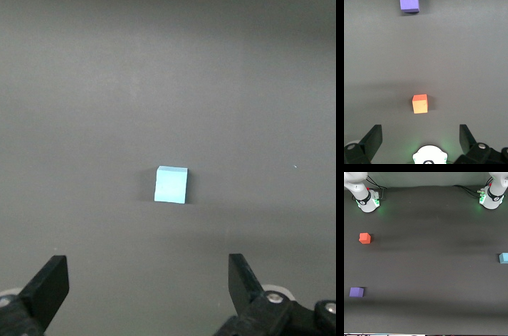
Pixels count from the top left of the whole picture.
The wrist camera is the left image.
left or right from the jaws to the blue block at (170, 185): Right.
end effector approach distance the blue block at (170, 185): 353 millimeters.
